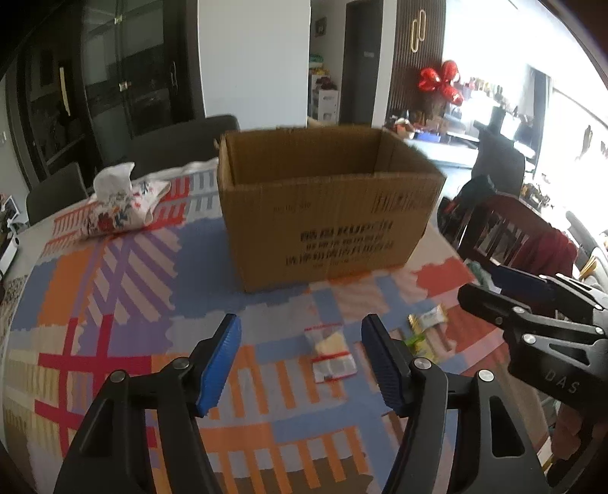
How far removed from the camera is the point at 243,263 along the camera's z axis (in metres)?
0.23

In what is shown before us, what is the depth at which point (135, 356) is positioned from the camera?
208mm

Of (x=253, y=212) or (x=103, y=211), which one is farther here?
(x=103, y=211)

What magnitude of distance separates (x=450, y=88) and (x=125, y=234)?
9.037 feet

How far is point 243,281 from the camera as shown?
255 millimetres

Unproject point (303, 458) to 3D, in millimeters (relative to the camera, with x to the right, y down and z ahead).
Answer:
(2, 181, 154)

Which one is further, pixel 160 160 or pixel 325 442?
pixel 160 160

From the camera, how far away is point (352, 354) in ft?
0.75

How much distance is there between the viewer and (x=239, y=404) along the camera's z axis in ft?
0.62

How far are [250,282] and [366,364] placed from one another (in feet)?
0.51

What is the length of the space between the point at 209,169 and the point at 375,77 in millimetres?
2579

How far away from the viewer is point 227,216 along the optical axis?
18.4 centimetres

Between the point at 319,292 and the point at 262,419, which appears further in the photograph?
the point at 319,292

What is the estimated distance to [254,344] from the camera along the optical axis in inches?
9.21

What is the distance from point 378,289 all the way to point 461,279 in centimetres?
14.7

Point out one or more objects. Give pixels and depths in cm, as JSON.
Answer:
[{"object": "floral tissue pouch", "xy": [122, 203], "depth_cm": 32.6}, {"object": "small white wrapper", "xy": [433, 316], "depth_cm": 24.6}, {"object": "patchwork tablecloth", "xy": [125, 289], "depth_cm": 27.1}, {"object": "green packet", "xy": [417, 339], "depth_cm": 22.4}, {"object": "open cardboard box", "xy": [327, 213], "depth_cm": 20.5}]

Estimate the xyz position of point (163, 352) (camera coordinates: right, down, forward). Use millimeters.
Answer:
(-156, 107, 217)

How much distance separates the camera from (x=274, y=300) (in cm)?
27.3
